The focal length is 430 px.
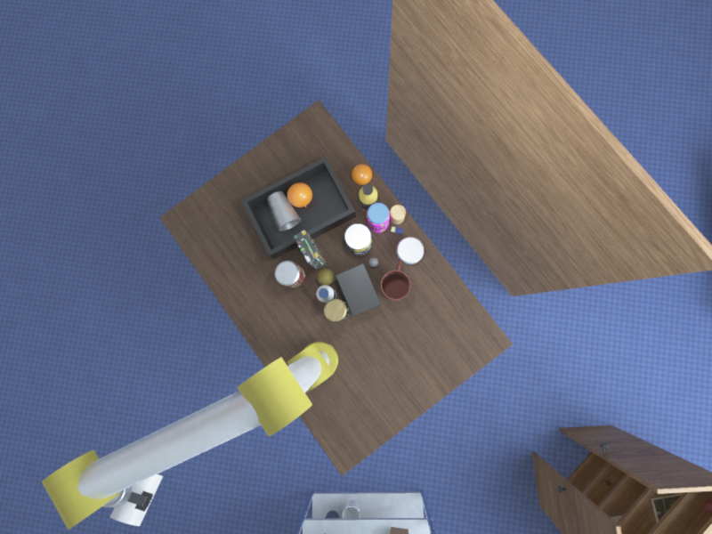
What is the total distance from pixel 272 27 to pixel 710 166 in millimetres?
2430

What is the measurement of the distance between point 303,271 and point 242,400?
68.2 centimetres

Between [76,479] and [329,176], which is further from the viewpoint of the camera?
[329,176]

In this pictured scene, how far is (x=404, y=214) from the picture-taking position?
1.330 m

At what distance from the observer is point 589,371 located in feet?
6.904

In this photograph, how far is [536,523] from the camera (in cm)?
204.0

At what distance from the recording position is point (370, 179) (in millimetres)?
1382

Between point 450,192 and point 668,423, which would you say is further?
point 668,423

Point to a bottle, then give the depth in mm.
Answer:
(326, 294), 1261 mm

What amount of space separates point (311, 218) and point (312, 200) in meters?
0.060

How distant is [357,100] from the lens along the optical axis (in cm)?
231.9

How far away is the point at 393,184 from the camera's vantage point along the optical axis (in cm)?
225.7

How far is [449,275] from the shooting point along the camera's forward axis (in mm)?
1365

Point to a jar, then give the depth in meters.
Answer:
[358,239], 1.278 meters

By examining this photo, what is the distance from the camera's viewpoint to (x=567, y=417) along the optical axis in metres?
2.086

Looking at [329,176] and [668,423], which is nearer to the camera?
[329,176]

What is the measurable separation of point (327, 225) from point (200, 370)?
4.280ft

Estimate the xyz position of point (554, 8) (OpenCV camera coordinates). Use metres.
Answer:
(1.078, -1.402, 2.321)

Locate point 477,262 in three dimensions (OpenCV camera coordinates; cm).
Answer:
(62.2, -2.5, 219.1)
